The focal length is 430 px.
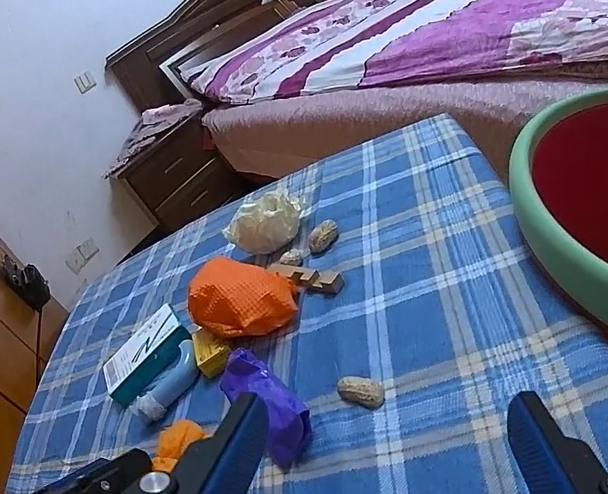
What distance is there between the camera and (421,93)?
828 millimetres

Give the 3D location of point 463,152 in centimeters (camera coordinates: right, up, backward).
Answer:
(14.2, 8.9, -36.3)

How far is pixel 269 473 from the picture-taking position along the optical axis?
0.690ft

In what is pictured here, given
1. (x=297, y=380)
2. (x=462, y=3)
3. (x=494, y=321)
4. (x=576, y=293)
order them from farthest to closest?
(x=462, y=3) > (x=297, y=380) > (x=494, y=321) > (x=576, y=293)

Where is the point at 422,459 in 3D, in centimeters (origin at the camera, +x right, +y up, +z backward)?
(5.2, -9.8, -17.4)

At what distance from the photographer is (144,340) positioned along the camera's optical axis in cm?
35.1

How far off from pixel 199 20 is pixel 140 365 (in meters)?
2.147

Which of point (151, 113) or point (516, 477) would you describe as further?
point (151, 113)

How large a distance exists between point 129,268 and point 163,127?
1405mm

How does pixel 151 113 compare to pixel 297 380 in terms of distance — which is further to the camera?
pixel 151 113

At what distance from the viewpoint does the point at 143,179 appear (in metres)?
1.750

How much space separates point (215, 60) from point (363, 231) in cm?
195.9

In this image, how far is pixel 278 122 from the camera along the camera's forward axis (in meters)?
1.310

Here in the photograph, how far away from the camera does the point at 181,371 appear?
0.297 metres

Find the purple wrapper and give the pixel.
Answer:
[273, 400]

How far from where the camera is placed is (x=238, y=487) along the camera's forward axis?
0.294 ft

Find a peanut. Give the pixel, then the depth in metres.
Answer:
(361, 391), 0.213 metres

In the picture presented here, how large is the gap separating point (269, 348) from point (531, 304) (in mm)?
175

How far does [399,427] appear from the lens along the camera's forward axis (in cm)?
19.3
